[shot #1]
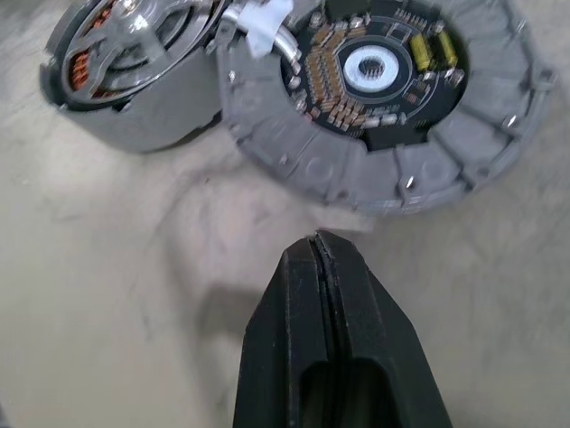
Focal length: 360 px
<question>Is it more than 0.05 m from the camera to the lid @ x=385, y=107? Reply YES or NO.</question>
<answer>YES</answer>
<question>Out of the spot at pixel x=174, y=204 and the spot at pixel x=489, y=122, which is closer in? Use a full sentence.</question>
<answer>In this photo, of the spot at pixel x=174, y=204 and the spot at pixel x=489, y=122, the one closer to the camera is the spot at pixel x=489, y=122.</answer>
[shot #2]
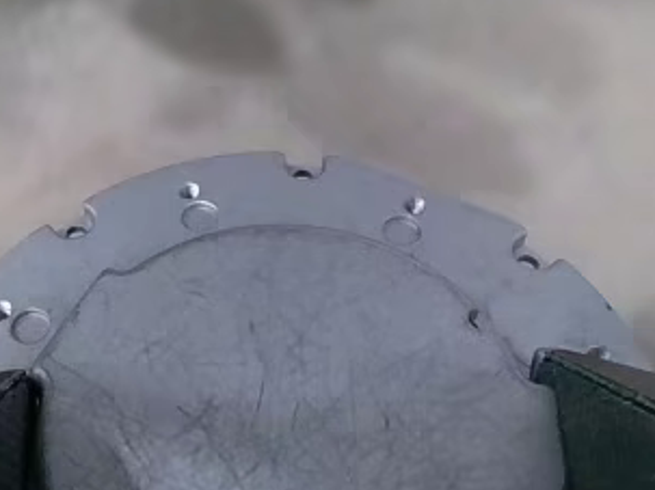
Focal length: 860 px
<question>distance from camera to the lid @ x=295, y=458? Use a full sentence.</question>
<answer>Along the camera's viewing axis, the lid @ x=295, y=458 is 0.093 m out.</answer>
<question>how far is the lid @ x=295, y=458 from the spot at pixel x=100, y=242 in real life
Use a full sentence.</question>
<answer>The distance separating the spot at pixel x=100, y=242 and the lid @ x=295, y=458 is roughly 0.040 m.</answer>
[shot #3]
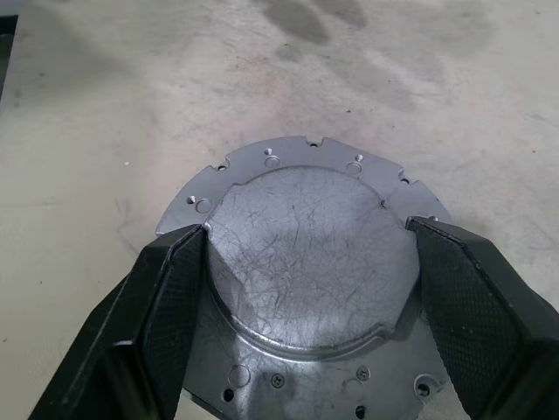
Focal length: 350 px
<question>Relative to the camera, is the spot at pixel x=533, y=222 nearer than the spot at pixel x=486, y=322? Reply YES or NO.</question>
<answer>NO</answer>
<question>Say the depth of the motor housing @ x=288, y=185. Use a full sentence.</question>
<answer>Relative to the camera, the motor housing @ x=288, y=185 sits at a depth of 0.105 m.</answer>
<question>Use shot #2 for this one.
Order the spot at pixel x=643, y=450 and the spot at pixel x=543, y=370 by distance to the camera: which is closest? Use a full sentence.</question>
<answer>Of the spot at pixel x=643, y=450 and the spot at pixel x=543, y=370, the lower depth value goes to the spot at pixel x=643, y=450.</answer>
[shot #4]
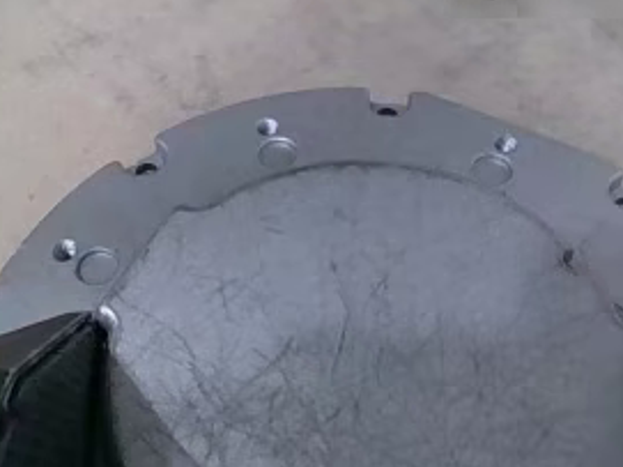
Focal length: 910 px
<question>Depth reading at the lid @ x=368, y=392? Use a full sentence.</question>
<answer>The image puts the lid @ x=368, y=392 at a depth of 0.094 m.</answer>
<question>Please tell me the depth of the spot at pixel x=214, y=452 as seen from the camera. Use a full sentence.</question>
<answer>The spot at pixel x=214, y=452 is at a depth of 0.090 m.</answer>
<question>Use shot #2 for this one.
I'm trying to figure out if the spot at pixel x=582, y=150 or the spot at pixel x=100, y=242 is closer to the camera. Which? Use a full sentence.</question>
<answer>Out of the spot at pixel x=582, y=150 and the spot at pixel x=100, y=242, closest to the camera is the spot at pixel x=100, y=242.</answer>
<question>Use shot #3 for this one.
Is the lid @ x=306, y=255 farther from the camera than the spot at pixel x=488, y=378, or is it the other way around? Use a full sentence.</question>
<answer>Checking the lid @ x=306, y=255 against the spot at pixel x=488, y=378, the farther from the camera turns out to be the lid @ x=306, y=255.</answer>
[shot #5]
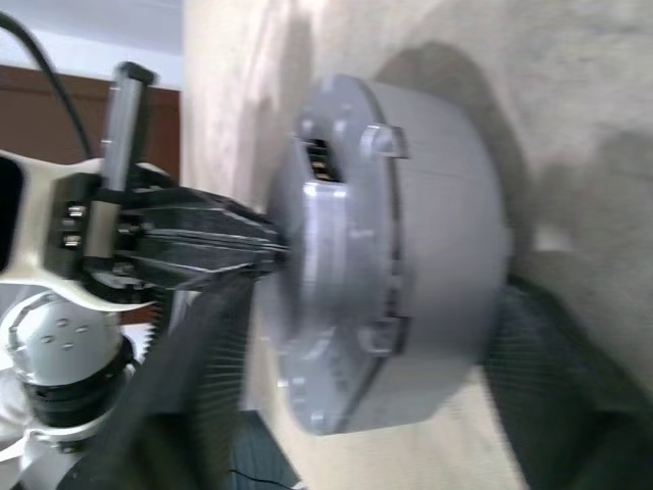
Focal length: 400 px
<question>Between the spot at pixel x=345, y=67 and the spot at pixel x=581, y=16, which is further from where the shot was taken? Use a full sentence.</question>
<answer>Between the spot at pixel x=581, y=16 and the spot at pixel x=345, y=67, the one lying at greater depth is the spot at pixel x=345, y=67.</answer>
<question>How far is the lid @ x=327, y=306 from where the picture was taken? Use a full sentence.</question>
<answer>Along the camera's viewing axis, the lid @ x=327, y=306 is 0.093 m out.</answer>
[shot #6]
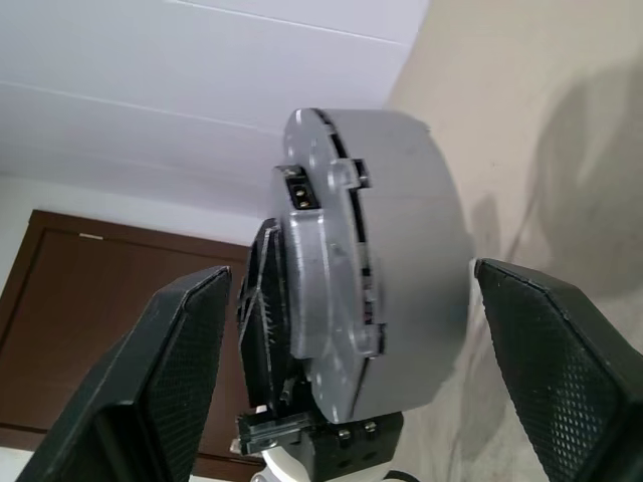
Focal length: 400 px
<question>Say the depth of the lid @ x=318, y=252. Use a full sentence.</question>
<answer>In camera coordinates, the lid @ x=318, y=252 has a depth of 0.094 m.</answer>
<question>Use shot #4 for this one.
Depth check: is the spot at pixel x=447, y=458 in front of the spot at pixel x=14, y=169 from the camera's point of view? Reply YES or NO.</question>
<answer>YES</answer>
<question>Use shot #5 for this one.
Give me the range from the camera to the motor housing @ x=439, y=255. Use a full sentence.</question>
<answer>The camera is separated from the motor housing @ x=439, y=255 by 0.075 m.</answer>
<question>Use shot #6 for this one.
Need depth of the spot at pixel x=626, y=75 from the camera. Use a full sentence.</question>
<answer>From the look of it, the spot at pixel x=626, y=75 is 0.168 m from the camera.</answer>
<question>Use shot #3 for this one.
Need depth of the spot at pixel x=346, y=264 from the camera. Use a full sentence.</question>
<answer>In camera coordinates, the spot at pixel x=346, y=264 has a depth of 0.093 m.</answer>
